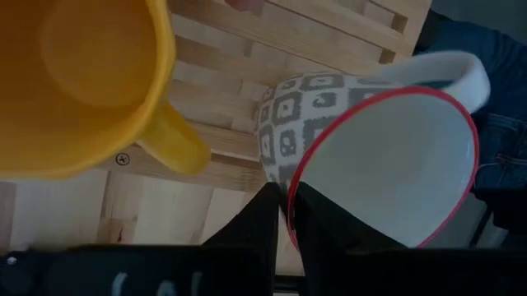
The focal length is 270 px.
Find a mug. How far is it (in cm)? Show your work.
Position in the image: (366, 136)
Opposite edges: (267, 175), (477, 141)
Size in pixels = sqrt((477 - 267)**2 + (175 - 141)**2) = 213 px
Real size ~ 9.4 cm
Distance = focal length * real size / size in pixels = 270 * 9.4 / 213 = 11.9 cm
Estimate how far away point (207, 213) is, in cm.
39.1
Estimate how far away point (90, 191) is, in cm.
33.9
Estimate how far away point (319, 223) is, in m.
0.07
